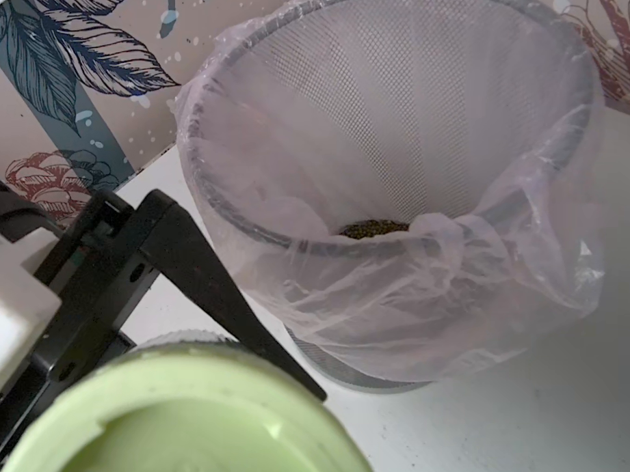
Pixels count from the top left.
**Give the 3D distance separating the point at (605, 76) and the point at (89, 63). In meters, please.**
0.66 meters

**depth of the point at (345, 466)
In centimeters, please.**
8 centimeters

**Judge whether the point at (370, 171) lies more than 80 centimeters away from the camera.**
no

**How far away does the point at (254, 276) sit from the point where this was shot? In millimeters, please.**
289 millimeters

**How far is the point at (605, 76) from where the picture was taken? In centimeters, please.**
68 centimeters

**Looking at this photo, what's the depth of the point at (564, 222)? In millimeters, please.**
268 millimeters

